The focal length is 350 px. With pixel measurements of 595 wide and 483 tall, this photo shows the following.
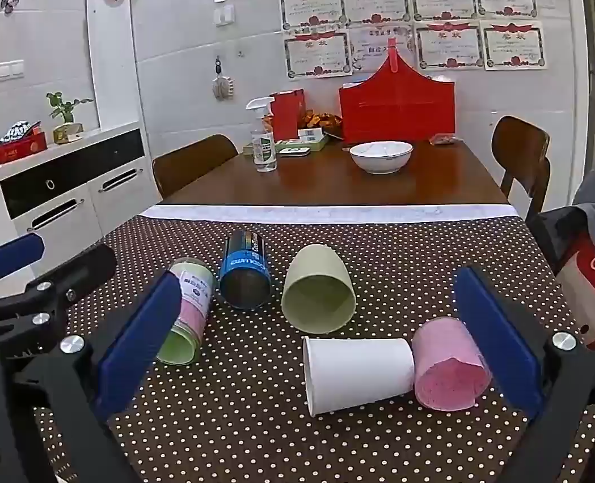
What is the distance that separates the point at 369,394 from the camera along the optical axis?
0.880 ft

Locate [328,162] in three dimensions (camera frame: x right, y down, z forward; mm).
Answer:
(90, -232, 1015)

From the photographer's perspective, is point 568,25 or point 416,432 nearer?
point 416,432

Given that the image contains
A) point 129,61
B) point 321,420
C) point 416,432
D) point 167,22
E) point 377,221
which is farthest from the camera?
point 129,61

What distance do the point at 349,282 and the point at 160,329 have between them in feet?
0.93

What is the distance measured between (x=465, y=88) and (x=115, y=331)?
143.5 cm

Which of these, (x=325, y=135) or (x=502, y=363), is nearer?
(x=502, y=363)

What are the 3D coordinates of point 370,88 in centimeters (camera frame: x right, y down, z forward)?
(25.0, -51.7, 109.5)

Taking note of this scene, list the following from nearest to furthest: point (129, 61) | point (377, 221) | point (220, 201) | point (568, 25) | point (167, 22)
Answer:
point (377, 221), point (220, 201), point (568, 25), point (167, 22), point (129, 61)

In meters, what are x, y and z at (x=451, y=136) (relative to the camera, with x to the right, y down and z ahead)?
(0.529, -0.347, 1.080)

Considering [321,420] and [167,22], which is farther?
[167,22]

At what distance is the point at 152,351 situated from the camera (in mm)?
98

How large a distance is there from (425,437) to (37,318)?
281mm

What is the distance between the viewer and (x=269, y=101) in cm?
96.7

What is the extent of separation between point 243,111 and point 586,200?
134.9 cm

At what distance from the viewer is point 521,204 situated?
1317 millimetres

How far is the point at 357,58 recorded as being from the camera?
4.036ft

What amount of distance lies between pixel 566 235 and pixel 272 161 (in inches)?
31.73

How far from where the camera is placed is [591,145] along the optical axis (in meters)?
1.78

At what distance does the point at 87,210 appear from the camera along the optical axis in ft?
4.34

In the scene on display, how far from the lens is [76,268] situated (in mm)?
141

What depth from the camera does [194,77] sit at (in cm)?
144.2

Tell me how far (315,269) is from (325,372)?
5.31 inches
